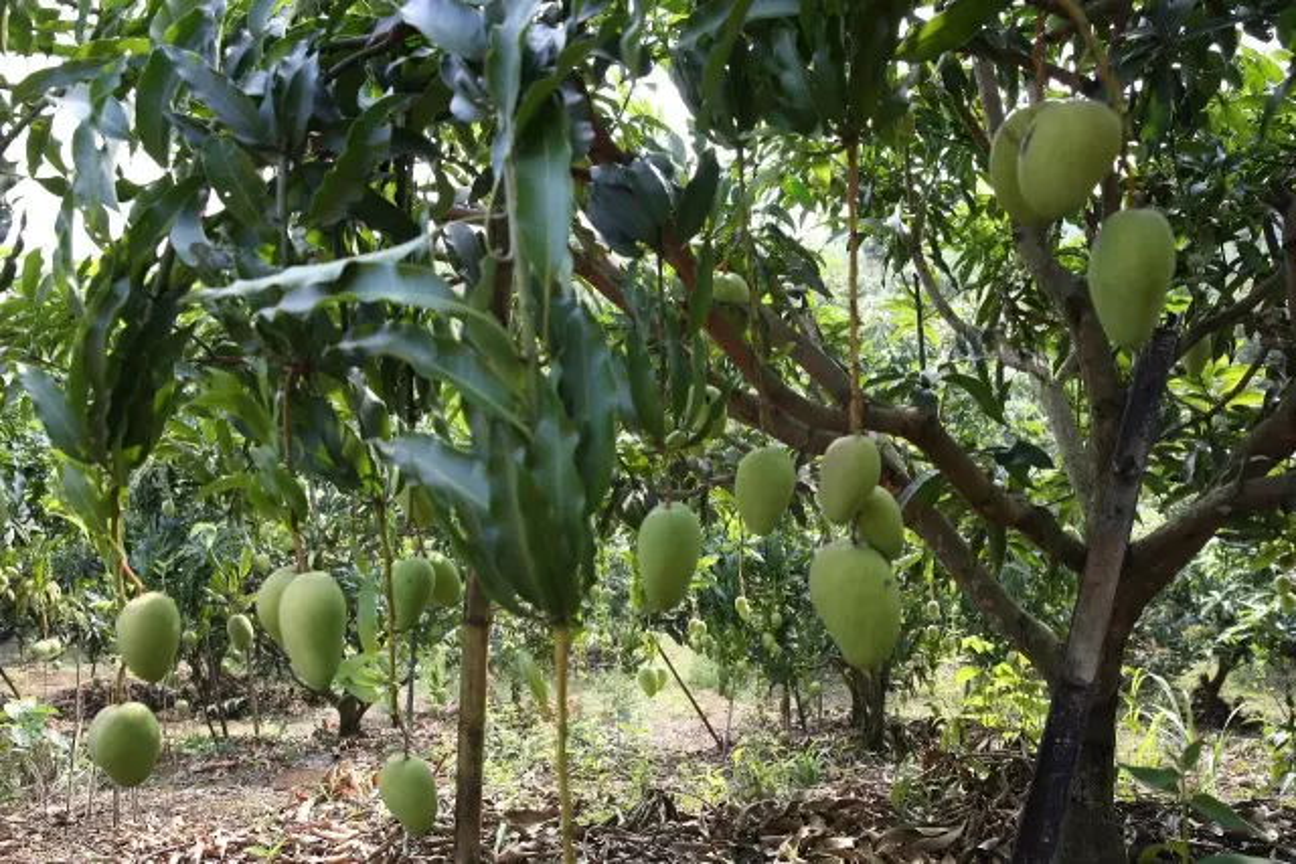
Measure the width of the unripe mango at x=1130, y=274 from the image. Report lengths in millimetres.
Around 73 millimetres, I'd say.
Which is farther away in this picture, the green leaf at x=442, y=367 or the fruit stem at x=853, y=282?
It would be the fruit stem.
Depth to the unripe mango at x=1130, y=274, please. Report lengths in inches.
Close to 53.0 inches.
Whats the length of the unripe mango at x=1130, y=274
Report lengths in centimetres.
Approximately 12.1 centimetres.
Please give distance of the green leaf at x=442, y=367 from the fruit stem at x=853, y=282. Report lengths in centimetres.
Straight line: 39.1 centimetres.
